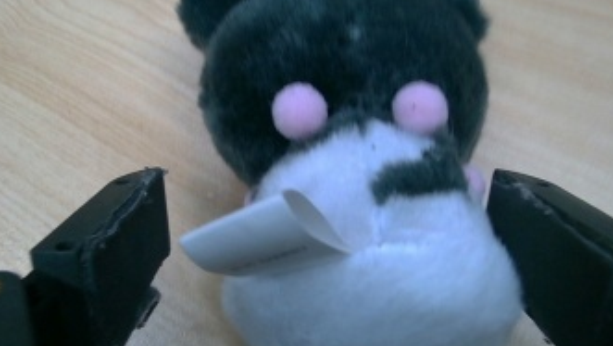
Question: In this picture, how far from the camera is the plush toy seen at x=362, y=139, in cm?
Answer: about 7.2 cm

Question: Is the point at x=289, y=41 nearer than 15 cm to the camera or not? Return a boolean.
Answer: true

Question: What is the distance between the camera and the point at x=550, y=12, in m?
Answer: about 0.148 m

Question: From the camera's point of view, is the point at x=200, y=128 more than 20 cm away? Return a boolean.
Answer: false

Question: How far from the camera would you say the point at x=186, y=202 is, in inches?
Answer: about 4.8 in

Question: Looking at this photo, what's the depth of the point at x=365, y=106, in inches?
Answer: about 3.0 in

